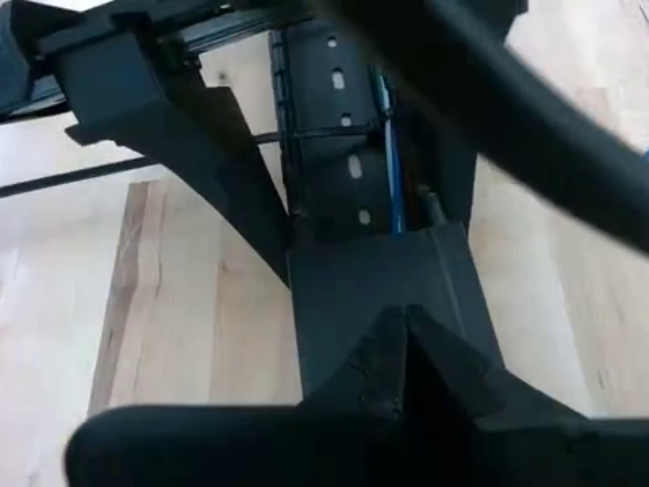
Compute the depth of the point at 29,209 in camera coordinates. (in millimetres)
183 millimetres
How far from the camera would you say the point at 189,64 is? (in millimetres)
121 millimetres
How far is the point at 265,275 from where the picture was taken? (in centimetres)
16.0 centimetres
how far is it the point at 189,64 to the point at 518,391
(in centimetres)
11.2 centimetres
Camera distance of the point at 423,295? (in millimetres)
117 millimetres
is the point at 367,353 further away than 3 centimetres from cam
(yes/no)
yes
